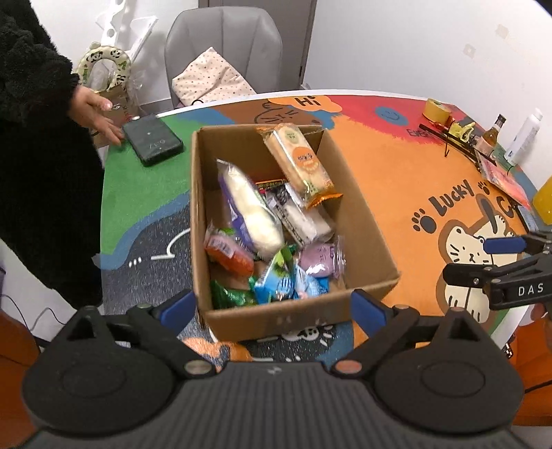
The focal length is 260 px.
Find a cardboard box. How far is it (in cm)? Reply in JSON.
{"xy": [297, 318], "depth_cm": 18.8}
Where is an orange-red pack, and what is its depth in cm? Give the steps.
Location: (228, 254)
Opposite edges: (220, 265), (236, 242)
Apparent size = √((236 - 220)² + (265 - 242)²) = 28 px
True size ≈ 2.6 cm
Depth = focal length × true size / apparent size = 260 × 2.6 / 28 = 24.1 cm
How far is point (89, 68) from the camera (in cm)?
96.8
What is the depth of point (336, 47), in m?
1.40
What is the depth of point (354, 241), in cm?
24.8
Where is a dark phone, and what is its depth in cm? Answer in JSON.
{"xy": [152, 140], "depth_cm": 38.5}
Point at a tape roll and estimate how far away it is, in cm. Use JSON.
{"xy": [437, 110], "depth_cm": 55.1}
